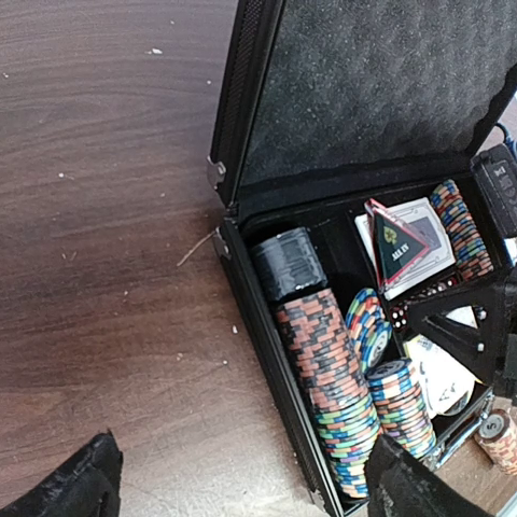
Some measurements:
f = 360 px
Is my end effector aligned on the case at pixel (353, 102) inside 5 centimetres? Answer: no
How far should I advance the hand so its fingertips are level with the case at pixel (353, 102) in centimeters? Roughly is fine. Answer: 16
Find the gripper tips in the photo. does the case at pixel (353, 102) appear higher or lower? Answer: higher
